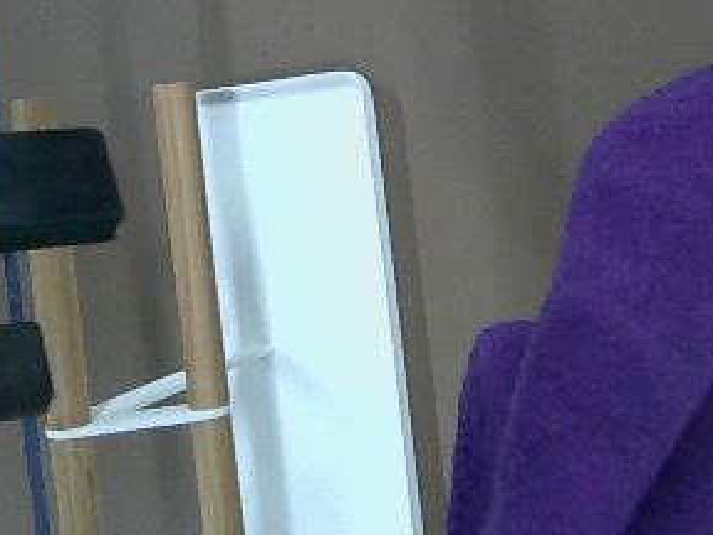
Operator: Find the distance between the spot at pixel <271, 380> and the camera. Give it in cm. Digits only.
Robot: 54.3
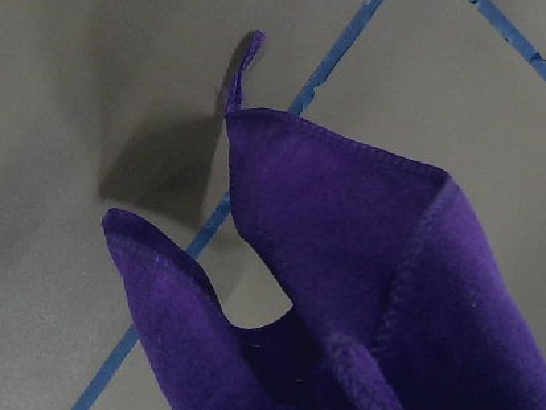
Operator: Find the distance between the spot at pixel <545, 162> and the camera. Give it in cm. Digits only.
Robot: 45.7
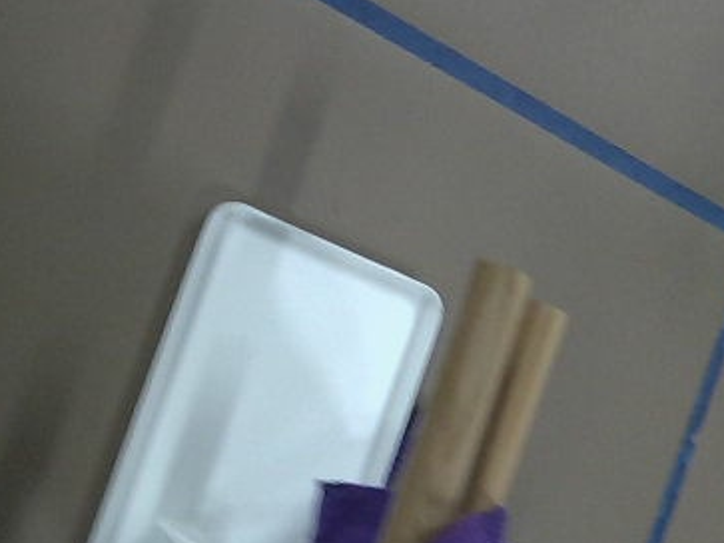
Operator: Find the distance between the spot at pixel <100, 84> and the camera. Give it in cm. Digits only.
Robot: 32.1
